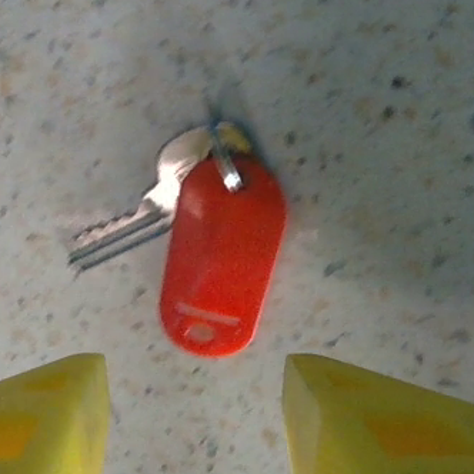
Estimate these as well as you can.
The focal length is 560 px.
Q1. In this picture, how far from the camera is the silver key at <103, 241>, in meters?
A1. About 0.127 m.

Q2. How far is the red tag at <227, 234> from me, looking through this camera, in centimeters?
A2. It's about 11.1 cm away.

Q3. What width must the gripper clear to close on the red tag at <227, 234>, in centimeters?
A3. Probably around 2.2 cm.

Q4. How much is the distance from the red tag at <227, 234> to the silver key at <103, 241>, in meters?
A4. It comes to 0.031 m.

